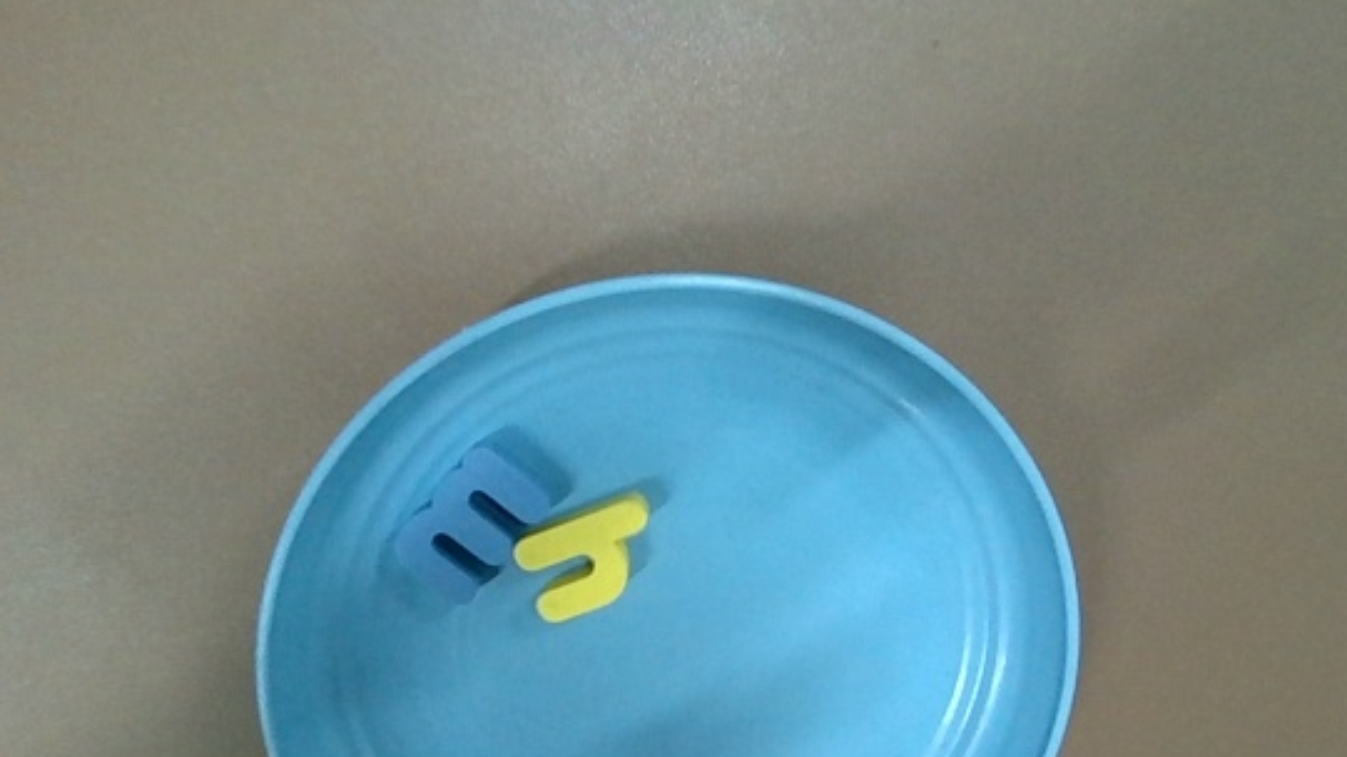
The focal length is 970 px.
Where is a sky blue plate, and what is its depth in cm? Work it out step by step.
Pixel: (840, 641)
Edge pixels: (260, 646), (1076, 646)
Apparent span = 1076 - 260 = 816 px
Real span ≈ 19.3 cm
Distance = focal length * real span / apparent span = 970 * 19.3 / 816 = 22.9 cm
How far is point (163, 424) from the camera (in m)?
0.223
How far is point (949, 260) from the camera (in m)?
0.233
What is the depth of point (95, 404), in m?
0.220
